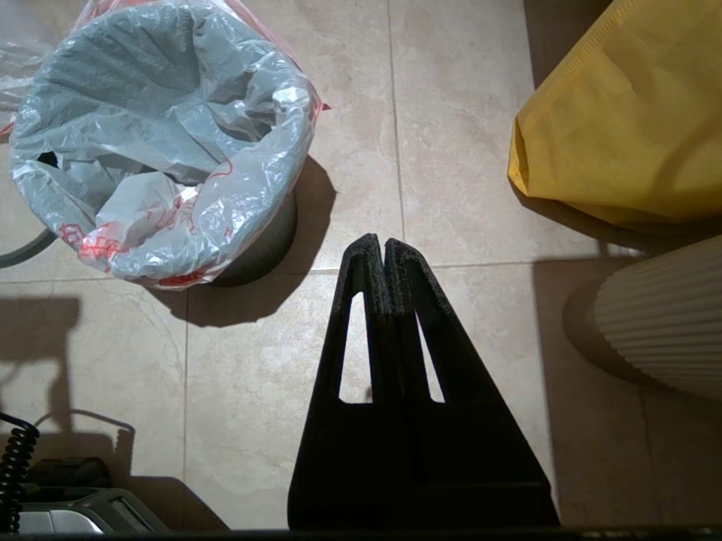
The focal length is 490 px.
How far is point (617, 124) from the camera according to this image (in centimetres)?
52.3

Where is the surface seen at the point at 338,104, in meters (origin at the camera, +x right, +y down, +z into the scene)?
(-0.036, -0.250, 0.714)

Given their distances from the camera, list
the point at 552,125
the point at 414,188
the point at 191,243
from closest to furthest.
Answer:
the point at 191,243 → the point at 552,125 → the point at 414,188

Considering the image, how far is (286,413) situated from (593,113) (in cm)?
52.2

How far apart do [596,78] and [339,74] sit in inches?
14.23

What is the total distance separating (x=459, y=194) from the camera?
2.289 ft

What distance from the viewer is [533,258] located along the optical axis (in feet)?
2.25

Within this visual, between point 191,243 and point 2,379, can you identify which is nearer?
point 191,243

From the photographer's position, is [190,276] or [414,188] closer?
[190,276]

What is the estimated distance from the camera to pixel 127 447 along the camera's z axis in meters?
0.62

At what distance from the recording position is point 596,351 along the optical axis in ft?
2.05

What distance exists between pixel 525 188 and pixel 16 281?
0.72m

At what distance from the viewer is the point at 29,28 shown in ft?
2.23

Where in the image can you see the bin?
(268, 248)

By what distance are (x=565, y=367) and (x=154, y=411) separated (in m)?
0.56

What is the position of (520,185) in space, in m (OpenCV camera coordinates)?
(0.220, -0.118, 0.671)

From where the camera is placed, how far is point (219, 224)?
40.9 centimetres

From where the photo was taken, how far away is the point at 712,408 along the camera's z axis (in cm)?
65.8
